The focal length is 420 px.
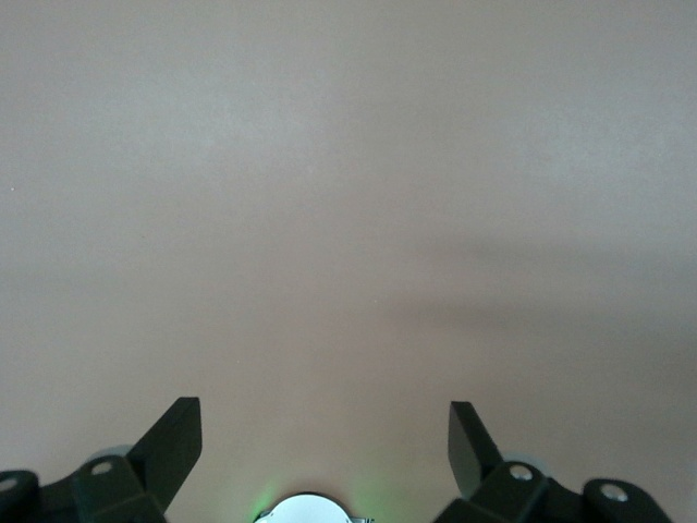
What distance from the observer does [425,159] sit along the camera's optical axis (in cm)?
58.1

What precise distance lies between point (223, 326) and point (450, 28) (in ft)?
1.72

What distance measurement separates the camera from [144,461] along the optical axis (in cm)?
11.4

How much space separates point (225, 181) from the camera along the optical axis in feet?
1.95

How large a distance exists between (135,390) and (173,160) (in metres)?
0.37

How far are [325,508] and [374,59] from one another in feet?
2.27

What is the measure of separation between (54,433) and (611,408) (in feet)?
2.94

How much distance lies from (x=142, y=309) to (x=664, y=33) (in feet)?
2.67

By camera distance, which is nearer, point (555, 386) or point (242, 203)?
point (242, 203)

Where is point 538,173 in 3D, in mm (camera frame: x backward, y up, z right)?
(-581, 128, 258)

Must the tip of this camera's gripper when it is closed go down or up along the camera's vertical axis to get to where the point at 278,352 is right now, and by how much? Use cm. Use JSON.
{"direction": "down", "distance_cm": 7.0}

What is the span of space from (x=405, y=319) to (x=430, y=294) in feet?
0.17

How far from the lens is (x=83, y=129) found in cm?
58.4

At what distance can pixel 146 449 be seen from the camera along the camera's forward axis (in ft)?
0.38

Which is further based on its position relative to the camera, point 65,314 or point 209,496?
point 209,496

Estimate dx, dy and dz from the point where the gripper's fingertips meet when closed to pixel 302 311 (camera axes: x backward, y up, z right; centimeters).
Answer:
(-46.8, -0.5, -6.4)

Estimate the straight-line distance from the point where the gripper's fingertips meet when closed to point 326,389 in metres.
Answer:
0.51

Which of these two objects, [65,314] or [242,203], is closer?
[242,203]

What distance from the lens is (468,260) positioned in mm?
610

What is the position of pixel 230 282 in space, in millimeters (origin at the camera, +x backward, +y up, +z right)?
(-626, -25, -180)

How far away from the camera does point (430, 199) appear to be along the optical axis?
0.59m

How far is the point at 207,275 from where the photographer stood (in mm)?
625

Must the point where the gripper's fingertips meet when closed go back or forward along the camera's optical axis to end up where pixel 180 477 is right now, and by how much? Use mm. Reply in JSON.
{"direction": "back", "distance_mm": 32}

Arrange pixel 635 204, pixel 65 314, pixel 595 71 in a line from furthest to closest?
1. pixel 65 314
2. pixel 635 204
3. pixel 595 71

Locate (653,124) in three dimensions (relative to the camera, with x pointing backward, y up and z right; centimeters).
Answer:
(-56.4, 19.1, 40.7)

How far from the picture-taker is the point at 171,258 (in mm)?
621

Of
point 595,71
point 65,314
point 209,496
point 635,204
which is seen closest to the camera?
point 595,71
